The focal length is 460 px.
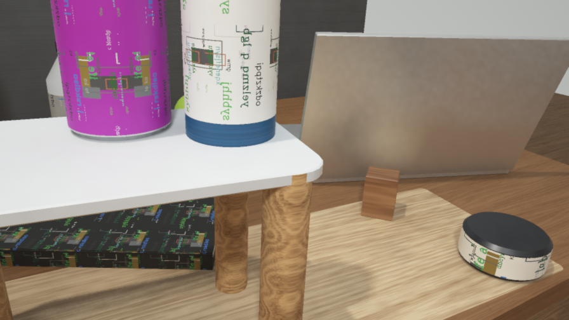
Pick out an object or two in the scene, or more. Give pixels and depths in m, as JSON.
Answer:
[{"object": "block", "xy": [380, 193], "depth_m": 0.535}, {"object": "can", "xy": [505, 246], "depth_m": 0.438}, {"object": "laptop", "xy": [426, 101], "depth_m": 0.578}]

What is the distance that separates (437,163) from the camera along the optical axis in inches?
25.70

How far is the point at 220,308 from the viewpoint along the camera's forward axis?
1.284 feet

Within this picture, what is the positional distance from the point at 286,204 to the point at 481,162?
0.500 m

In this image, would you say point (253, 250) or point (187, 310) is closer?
point (187, 310)

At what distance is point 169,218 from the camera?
0.491 m

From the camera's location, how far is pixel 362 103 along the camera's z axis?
1.840 feet

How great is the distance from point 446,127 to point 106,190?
0.496 m

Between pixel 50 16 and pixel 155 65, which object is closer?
pixel 155 65

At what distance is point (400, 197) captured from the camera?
0.604 meters

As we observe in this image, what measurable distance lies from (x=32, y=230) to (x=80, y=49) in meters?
0.272

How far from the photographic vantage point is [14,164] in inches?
9.70

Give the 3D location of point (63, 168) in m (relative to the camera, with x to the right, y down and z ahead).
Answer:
(-0.118, 0.005, 0.245)

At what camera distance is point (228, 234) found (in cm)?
38.6

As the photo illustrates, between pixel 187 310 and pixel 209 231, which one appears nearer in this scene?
pixel 187 310

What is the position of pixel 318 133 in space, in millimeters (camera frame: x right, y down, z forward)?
(43, -34, 577)

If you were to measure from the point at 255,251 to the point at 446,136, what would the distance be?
316 mm

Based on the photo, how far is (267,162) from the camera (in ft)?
0.871
